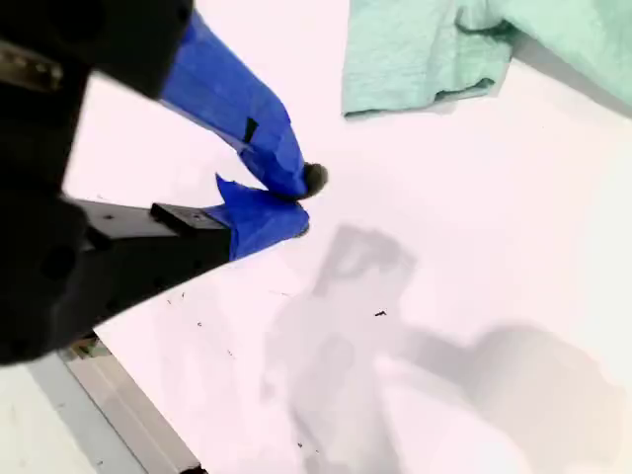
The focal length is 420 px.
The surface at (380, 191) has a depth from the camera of 0.18 metres.
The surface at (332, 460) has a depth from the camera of 0.18 metres.
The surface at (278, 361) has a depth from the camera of 0.20 metres.
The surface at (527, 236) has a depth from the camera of 0.14 metres.
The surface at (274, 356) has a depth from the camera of 0.20 metres.
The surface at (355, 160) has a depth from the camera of 0.19 metres.
